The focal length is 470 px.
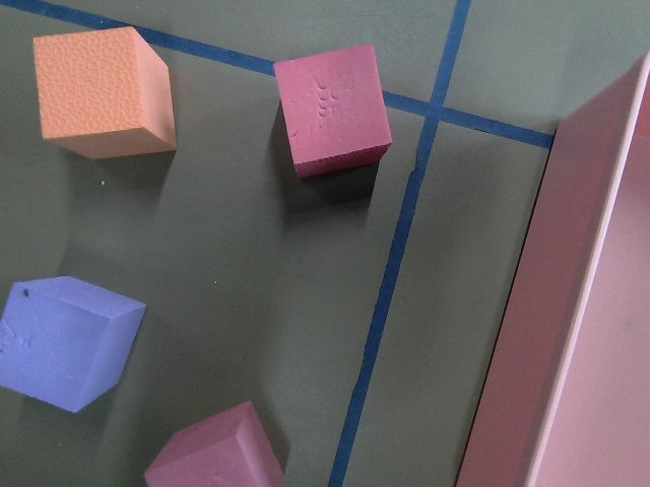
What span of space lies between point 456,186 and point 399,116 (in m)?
0.064

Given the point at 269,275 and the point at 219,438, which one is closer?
the point at 219,438

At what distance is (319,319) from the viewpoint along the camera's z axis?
0.334 meters

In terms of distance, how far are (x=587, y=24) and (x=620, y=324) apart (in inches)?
8.51

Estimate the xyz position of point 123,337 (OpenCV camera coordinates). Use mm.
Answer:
(-133, 63, 308)

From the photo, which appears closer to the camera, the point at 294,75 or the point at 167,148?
the point at 294,75

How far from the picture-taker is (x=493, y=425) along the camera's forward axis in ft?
0.981

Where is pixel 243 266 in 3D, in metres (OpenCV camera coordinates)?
(-0.059, 0.017, 0.334)

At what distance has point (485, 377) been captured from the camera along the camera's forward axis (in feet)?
1.102

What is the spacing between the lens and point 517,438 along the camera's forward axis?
0.850 ft

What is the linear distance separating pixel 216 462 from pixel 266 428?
0.062 metres

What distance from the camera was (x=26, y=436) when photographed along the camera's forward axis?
13.07 inches

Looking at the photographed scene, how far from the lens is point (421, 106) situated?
335 mm

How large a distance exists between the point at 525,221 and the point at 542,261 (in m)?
0.050

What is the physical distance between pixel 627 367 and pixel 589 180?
6.22 inches

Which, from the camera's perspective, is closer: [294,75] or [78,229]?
[294,75]

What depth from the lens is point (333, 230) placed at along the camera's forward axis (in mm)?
334

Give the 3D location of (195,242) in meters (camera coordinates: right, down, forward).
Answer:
(-0.093, 0.001, 0.334)

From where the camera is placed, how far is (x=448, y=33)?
0.336 metres

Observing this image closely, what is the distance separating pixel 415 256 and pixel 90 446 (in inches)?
10.54

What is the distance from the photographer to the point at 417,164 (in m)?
0.335
